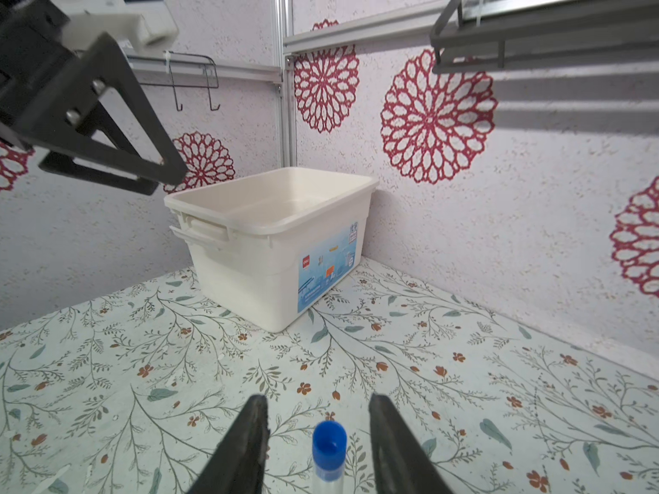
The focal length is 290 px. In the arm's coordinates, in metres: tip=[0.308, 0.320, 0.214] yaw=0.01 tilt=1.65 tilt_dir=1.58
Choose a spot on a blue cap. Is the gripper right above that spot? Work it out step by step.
Blue cap: at (328, 446)
Where the gripper would land: below the picture
Gap right in the picture ~ 0.004 m
Gap up in the picture ~ 0.014 m
Picture right, in the arm's axes = (cos(yaw), sin(yaw)) = (cos(0.01), sin(0.01)) = (1.000, 0.010)
Picture up, in the arm's axes = (-sin(yaw), cos(yaw)) = (-0.010, 1.000)
Move = gap right * picture right + gap up * picture up = 0.004 * (1.000, 0.010) + 0.014 * (-0.010, 1.000) = (0.004, 0.014) m
New position = tip + move = (0.308, 0.320) + (0.004, 0.014) = (0.312, 0.334) m
Length of the move = sqrt(0.004**2 + 0.014**2) = 0.015 m
Lined up (within 0.02 m)? 0.015 < 0.02, so yes
